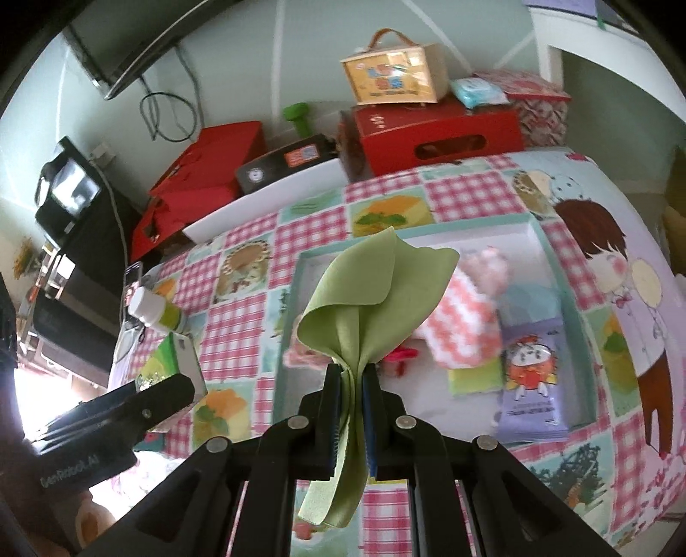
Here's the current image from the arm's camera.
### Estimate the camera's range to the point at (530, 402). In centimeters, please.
15.5 centimeters

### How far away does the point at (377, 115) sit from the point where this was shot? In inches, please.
18.1 inches

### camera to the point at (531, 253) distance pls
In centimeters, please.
24.1 centimeters

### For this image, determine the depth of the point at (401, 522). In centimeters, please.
16.5 centimeters

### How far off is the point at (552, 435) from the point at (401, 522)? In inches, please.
5.6 inches

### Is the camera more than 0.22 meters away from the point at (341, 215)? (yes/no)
yes

